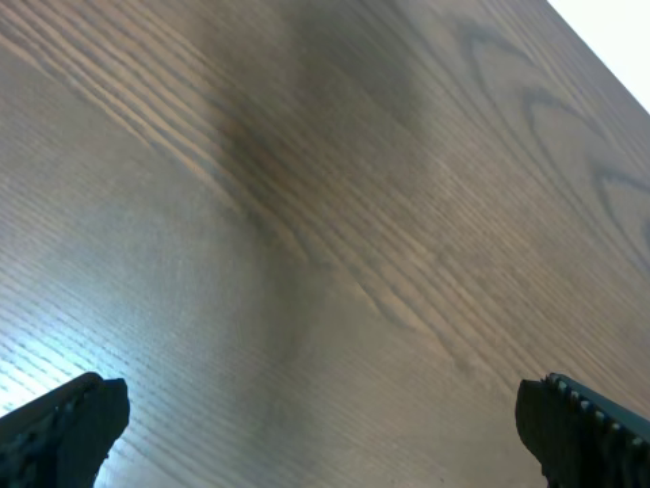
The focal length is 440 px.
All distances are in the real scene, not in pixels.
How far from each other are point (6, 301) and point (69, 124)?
0.397ft

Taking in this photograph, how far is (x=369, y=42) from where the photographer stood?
0.365m

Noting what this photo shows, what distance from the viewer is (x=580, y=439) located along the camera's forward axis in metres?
0.081

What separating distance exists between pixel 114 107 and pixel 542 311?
0.403 m

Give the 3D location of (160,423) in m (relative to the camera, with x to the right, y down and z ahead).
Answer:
(-0.114, 0.124, 0.303)

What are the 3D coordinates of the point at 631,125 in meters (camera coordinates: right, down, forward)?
(0.328, -0.127, 0.467)

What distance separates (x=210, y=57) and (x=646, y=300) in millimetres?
493

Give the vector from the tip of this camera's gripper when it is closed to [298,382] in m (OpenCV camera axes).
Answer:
(-0.019, 0.072, 0.241)

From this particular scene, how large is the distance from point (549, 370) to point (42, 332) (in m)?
0.425

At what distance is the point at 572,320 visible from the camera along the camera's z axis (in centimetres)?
43.0

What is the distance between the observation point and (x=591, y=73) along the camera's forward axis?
0.448 metres

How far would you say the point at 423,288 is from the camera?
0.375 metres

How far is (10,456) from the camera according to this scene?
2.59 inches

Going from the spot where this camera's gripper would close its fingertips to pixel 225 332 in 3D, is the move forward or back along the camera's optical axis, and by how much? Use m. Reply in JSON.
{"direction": "forward", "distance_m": 0.224}

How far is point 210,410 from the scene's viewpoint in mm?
315

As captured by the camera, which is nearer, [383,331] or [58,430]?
[58,430]

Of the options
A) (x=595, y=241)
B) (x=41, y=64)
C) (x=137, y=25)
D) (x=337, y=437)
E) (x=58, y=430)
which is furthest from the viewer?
(x=595, y=241)

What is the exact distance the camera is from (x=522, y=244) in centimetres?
41.2

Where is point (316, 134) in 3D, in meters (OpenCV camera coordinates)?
(-0.007, -0.086, 0.347)

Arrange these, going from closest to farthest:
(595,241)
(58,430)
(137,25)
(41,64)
(58,430), (41,64), (137,25), (595,241)

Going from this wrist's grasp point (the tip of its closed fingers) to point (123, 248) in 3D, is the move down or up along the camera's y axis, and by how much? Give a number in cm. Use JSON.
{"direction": "up", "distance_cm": 3.1}

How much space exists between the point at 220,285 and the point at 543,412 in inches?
10.11

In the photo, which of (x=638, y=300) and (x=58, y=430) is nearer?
(x=58, y=430)

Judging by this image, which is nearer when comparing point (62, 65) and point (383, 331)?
point (62, 65)

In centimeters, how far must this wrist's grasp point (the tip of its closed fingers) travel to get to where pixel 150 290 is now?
24.0

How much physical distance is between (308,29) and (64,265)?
0.250 m

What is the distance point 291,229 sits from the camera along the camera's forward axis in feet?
1.109
